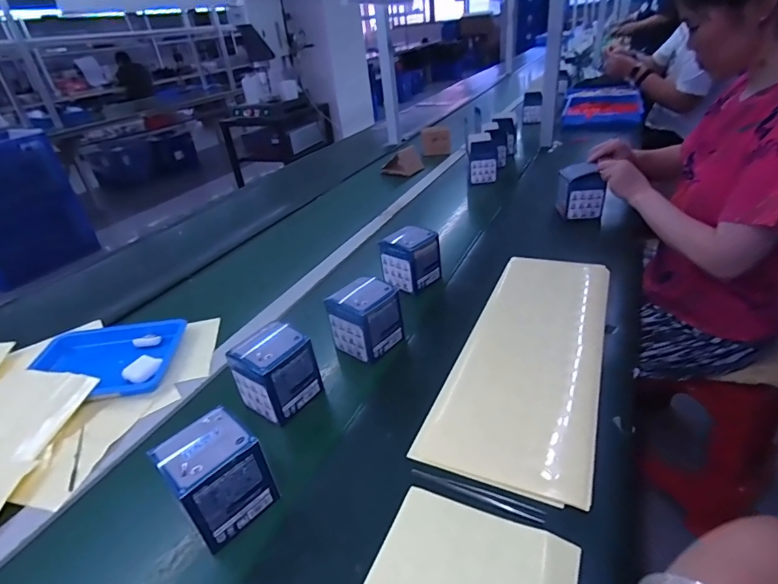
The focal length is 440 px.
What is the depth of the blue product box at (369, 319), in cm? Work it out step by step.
Opposite edges: (364, 276), (364, 362)
Physical span ≈ 13.2 cm
Apparent span = 362 - 276 = 86 px
Distance = focal length · physical span / apparent span = 440 · 13.2 / 86 = 67.5 cm
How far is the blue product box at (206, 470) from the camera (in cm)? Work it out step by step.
Opposite edges: (188, 425), (251, 522)
Physical span ≈ 11.9 cm
Apparent span = √((251 - 188)² + (522 - 425)²) = 116 px
Distance = focal length · physical span / apparent span = 440 · 11.9 / 116 = 45.1 cm
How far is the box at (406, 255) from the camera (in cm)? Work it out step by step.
Opposite edges: (410, 225), (410, 293)
Physical span ≈ 12.9 cm
Apparent span = 293 - 225 = 68 px
Distance = focal length · physical span / apparent span = 440 · 12.9 / 68 = 83.5 cm
